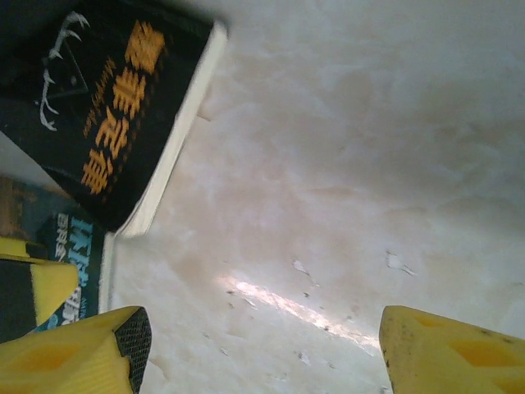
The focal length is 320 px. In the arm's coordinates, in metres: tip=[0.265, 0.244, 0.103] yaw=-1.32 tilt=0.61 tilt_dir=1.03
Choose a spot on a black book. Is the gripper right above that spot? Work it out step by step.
Black book: pixel (107, 116)
Spot straight below the gripper: (338, 260)
Gap right in the image: about -0.153 m
Gap up in the image: about 0.090 m
Image right, in the arm's axes = (cos(yaw), sin(yaw)) = (cos(-1.32), sin(-1.32)) = (0.248, -0.969)
Image up, in the arm's axes = (-sin(yaw), cos(yaw)) = (0.969, 0.248)
Move = gap right * image right + gap up * image up = -0.153 * (0.248, -0.969) + 0.090 * (0.969, 0.248) = (0.049, 0.171) m
Goal = tip + move = (0.265, 0.244) + (0.049, 0.171) = (0.314, 0.415) m
Length of the move = sqrt(0.049^2 + 0.171^2) = 0.178 m
Lined up (within 0.02 m)? 0.178 >= 0.02, so no
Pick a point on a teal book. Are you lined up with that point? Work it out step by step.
Teal book: pixel (77, 255)
Spot straight below the gripper: (338, 260)
Gap right in the image: about -0.206 m
Gap up in the image: about -0.012 m
Image right, in the arm's axes = (cos(yaw), sin(yaw)) = (cos(-1.32), sin(-1.32)) = (0.248, -0.969)
Image up, in the arm's axes = (-sin(yaw), cos(yaw)) = (0.969, 0.248)
Move = gap right * image right + gap up * image up = -0.206 * (0.248, -0.969) + (-0.012) * (0.969, 0.248) = (-0.063, 0.197) m
Goal = tip + move = (0.265, 0.244) + (-0.063, 0.197) = (0.202, 0.441) m
Length of the move = sqrt((-0.063)^2 + 0.197^2) = 0.207 m
Lined up (within 0.02 m)? 0.207 >= 0.02, so no
